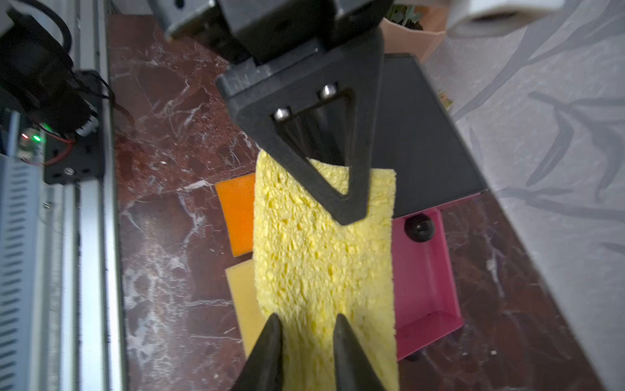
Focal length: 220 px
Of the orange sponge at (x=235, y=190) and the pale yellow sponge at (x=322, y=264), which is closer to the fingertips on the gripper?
the pale yellow sponge
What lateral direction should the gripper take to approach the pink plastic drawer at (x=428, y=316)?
right
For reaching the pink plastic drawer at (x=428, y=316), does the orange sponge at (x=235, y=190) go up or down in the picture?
down
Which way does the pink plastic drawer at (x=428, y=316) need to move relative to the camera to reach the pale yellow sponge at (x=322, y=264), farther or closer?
closer
